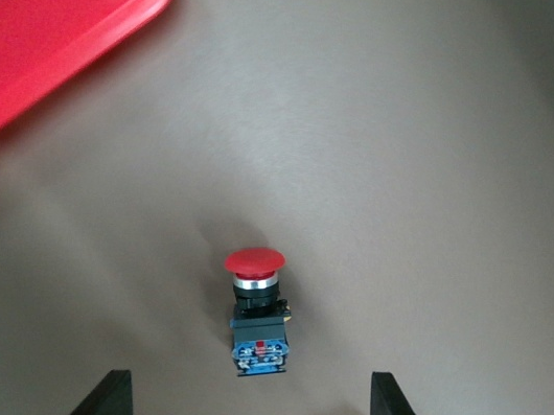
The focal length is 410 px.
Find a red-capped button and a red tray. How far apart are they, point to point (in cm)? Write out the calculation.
Red-capped button: at (259, 261), depth ≈ 25.2 cm
Red tray: at (20, 31), depth ≈ 24.1 cm
Gap across the image ≈ 19.9 cm
Depth gap = 25.2 - 24.1 = 1.1 cm
Distance = √(gap across the image² + depth gap²) = √(19.9² + 1.1²) = 19.9 cm
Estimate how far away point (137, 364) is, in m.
0.281
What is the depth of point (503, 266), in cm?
29.7
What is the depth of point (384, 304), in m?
0.293
